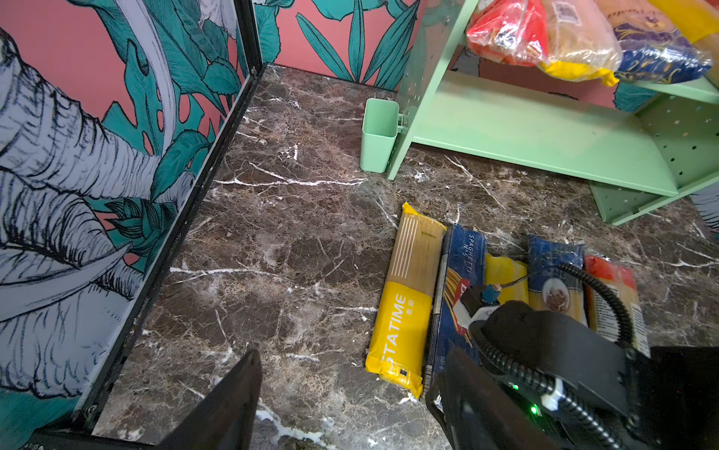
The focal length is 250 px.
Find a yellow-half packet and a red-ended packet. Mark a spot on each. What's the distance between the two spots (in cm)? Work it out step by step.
Yellow-half packet: at (398, 341), depth ≈ 36.0 cm
Red-ended packet: at (507, 29), depth ≈ 23.3 cm
Gap across the image ≈ 33.7 cm
Depth gap = 36.0 − 23.3 = 12.7 cm
Straight-line distance = √(gap across the image² + depth gap²) = √(33.7² + 12.7²) = 36.0 cm
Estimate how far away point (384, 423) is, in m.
0.341
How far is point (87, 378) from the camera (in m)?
0.346
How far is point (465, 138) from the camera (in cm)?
42.9
